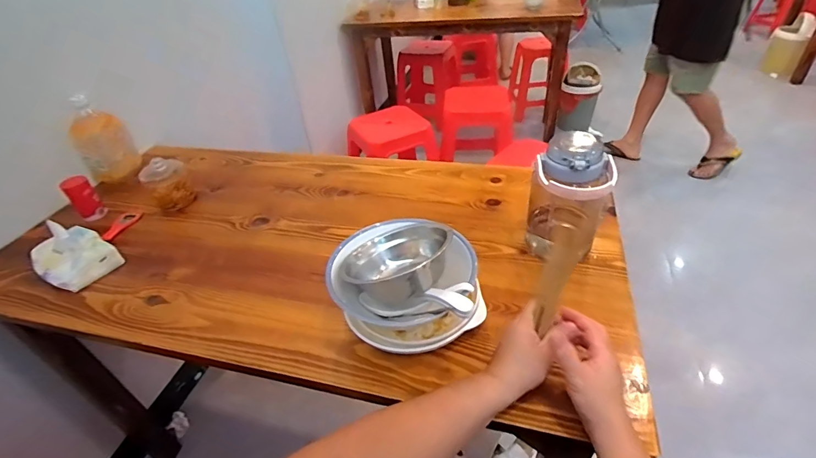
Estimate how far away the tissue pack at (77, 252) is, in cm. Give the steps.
Opposite edges: (45, 222), (124, 263)
Physical size parallel to the image plane: about 15.8 cm
Size in the image = sqrt((124 - 45)^2 + (263 - 222)^2) = 89 px
Focal length: about 410 px
Depth = focal length * physical size / size in the image = 410 * 15.8 / 89 = 72.8 cm
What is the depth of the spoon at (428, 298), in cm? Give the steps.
Opposite edges: (361, 303), (473, 301)
Physical size parallel to the image plane: about 14.0 cm
Size in the image = sqrt((473 - 361)^2 + (303 - 301)^2) = 112 px
Depth = focal length * physical size / size in the image = 410 * 14.0 / 112 = 51.2 cm
